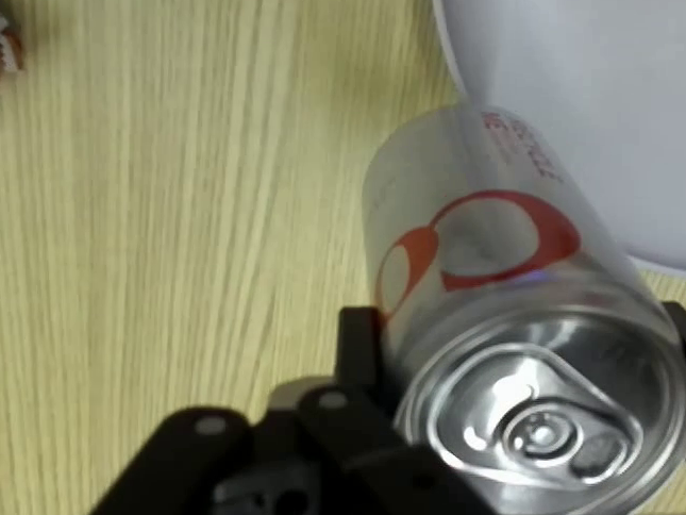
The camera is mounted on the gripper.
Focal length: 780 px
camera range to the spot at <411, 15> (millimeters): 251
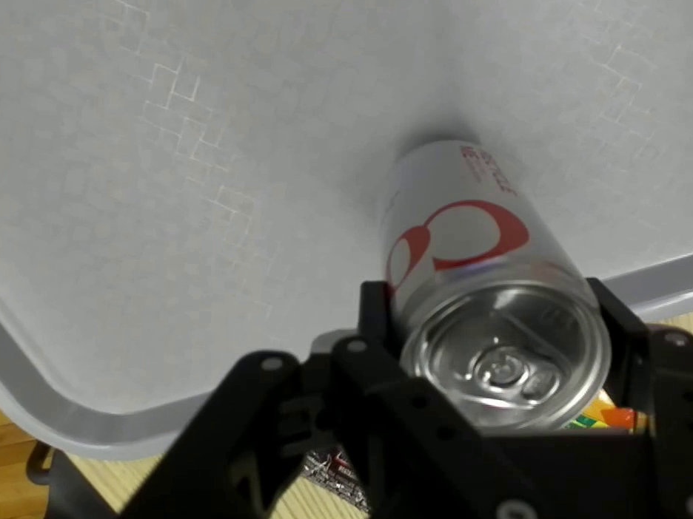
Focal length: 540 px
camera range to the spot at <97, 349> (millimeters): 293
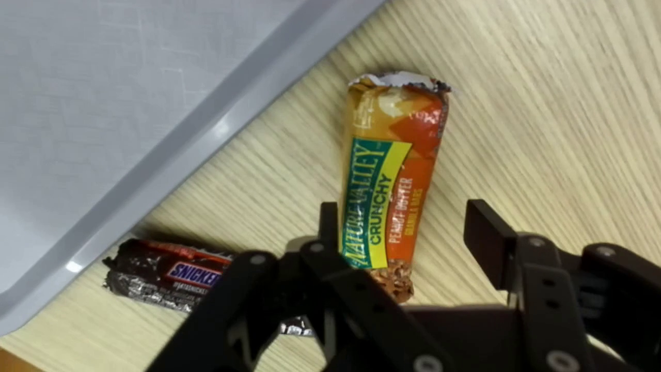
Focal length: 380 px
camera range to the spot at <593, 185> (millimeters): 191
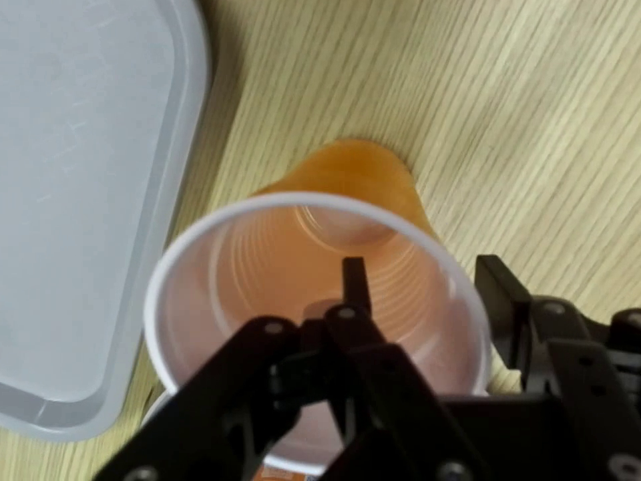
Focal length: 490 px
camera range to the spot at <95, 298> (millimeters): 282
